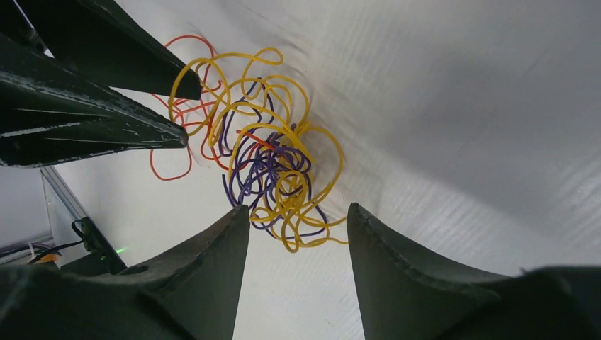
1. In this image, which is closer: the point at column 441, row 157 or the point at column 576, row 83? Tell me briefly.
It's the point at column 576, row 83.
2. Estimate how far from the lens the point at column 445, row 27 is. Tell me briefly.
The depth is 14.5 cm.
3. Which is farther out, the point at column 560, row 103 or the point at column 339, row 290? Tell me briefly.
the point at column 339, row 290
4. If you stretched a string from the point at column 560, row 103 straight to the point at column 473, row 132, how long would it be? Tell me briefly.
~3.4 cm
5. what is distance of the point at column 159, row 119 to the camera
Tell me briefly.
14.6 cm or so.
